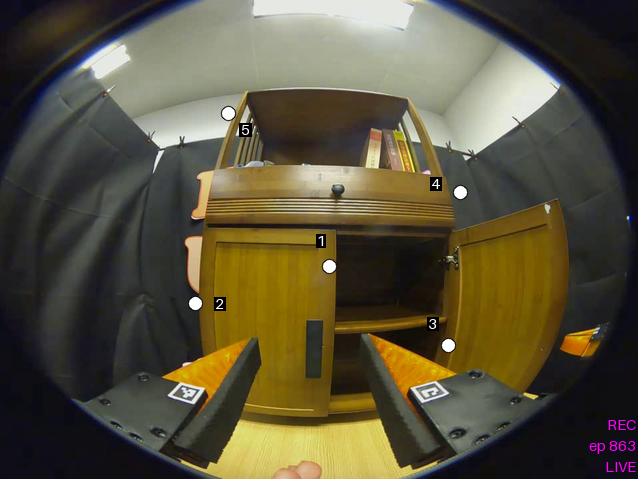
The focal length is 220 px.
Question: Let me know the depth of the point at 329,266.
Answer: 16.1 inches.

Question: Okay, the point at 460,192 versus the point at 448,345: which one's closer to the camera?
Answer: The point at 448,345.

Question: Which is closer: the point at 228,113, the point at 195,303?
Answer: The point at 195,303.

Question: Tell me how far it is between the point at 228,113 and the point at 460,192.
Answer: 84.1 inches.

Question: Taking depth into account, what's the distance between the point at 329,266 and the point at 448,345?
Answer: 13.9 inches.

